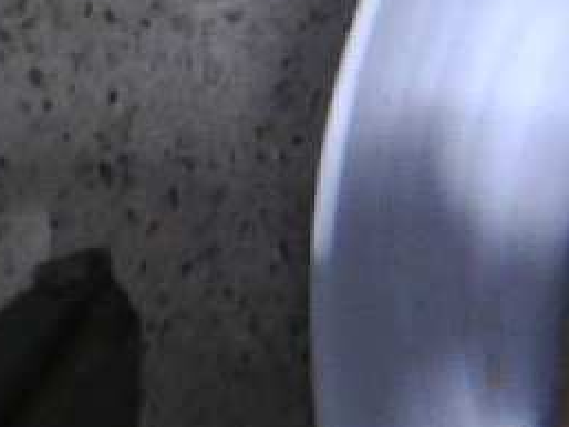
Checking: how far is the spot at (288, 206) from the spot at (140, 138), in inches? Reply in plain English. Around 1.0 inches, point to point.
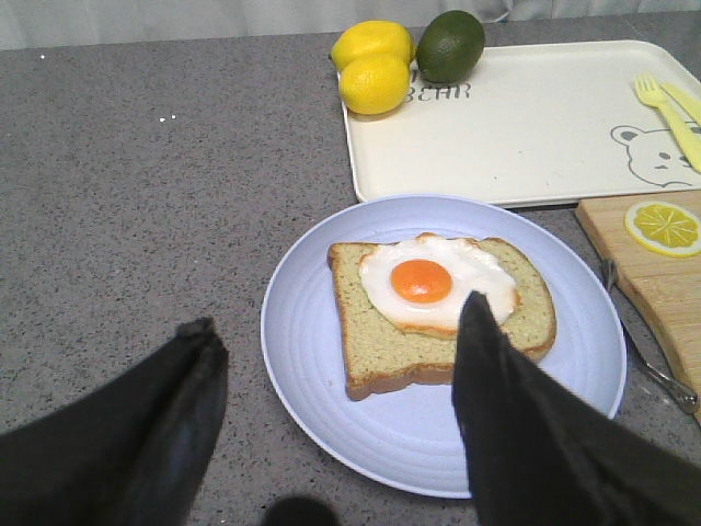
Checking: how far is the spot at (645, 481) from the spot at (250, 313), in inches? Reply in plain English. Around 13.3 inches, point to point.
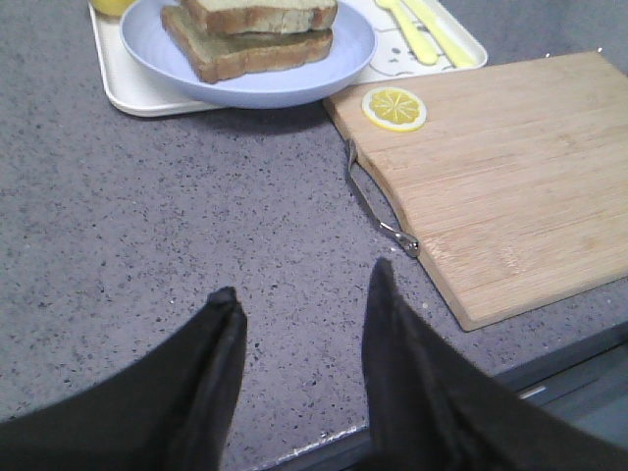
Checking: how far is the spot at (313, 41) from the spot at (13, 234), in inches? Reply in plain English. Around 11.1 inches, point to point.
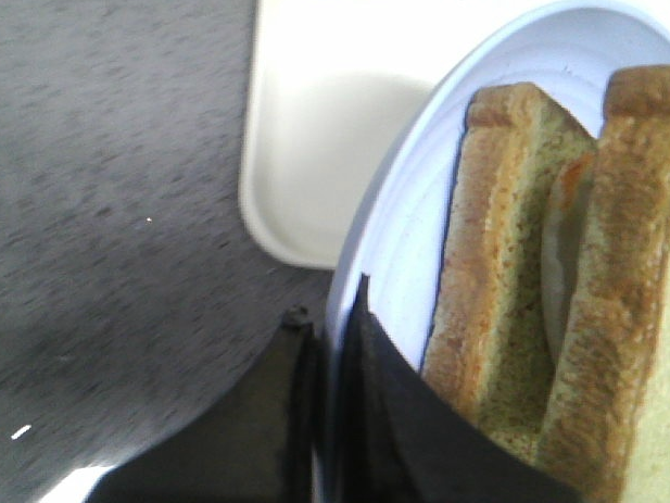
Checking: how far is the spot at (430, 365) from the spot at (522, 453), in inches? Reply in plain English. Around 1.4 inches, point to point.
